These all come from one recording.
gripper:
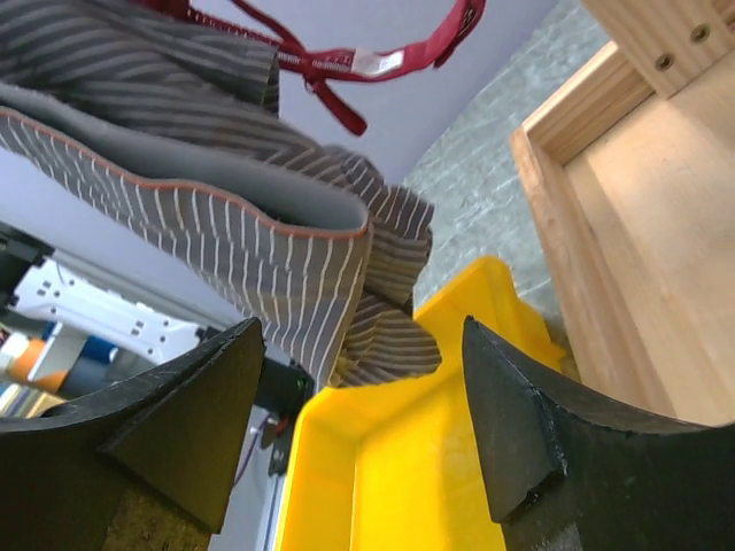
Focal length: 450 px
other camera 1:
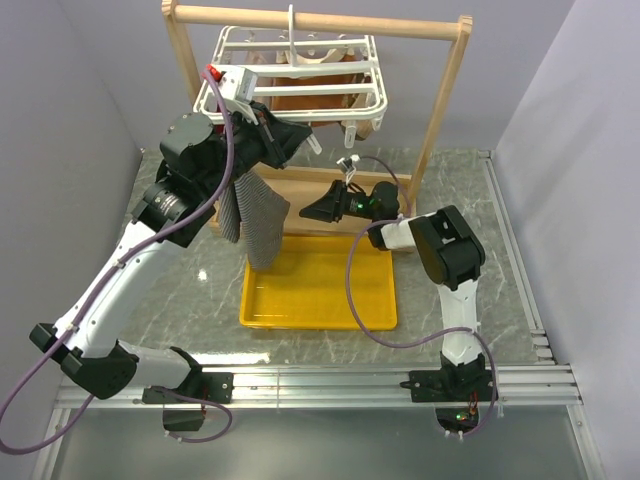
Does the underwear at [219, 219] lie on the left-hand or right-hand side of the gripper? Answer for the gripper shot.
left
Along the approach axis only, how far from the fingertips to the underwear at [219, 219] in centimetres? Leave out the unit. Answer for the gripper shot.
4
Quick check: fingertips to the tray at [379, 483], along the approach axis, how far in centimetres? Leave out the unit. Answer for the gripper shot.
2
